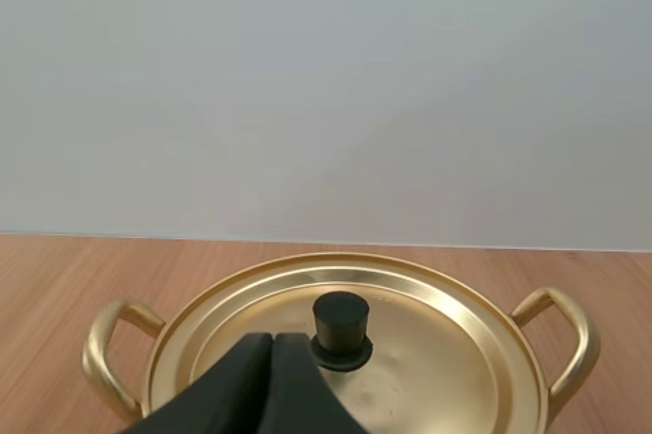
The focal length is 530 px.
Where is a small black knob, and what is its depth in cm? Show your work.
Pixel: (340, 345)
Opposite edges: (341, 291), (341, 371)
Size in pixels = 371 - 291 = 80 px
Physical size ≈ 3.3 cm
Depth = focal length * physical size / size in pixels = 530 * 3.3 / 80 = 21.9 cm
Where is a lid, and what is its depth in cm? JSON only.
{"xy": [448, 391], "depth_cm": 21.8}
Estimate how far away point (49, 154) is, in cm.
41.6
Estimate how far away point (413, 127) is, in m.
0.399
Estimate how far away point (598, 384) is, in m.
0.311
